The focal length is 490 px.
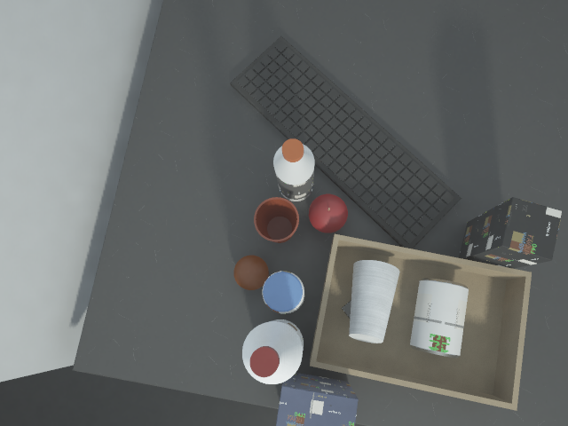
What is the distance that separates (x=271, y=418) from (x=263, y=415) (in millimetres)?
25

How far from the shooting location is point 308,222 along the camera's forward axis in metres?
0.832

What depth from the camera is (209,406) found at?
1451 mm

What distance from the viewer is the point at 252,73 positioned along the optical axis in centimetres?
87.3

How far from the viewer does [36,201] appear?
0.707m

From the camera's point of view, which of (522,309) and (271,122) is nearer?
(522,309)

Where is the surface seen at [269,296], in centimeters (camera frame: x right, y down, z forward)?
(-2.0, 11.8, 68.2)

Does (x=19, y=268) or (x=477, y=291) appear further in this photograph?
(x=477, y=291)

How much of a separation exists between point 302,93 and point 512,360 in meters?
0.547

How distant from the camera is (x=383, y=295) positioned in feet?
2.379

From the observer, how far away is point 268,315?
31.65 inches

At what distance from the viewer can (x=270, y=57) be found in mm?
881

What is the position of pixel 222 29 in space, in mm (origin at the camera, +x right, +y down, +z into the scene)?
(-115, -344, 912)

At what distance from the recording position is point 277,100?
860 millimetres

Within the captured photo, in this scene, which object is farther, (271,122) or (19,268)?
(271,122)

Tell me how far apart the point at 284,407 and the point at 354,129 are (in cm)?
46.9

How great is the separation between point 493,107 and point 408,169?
0.195 meters
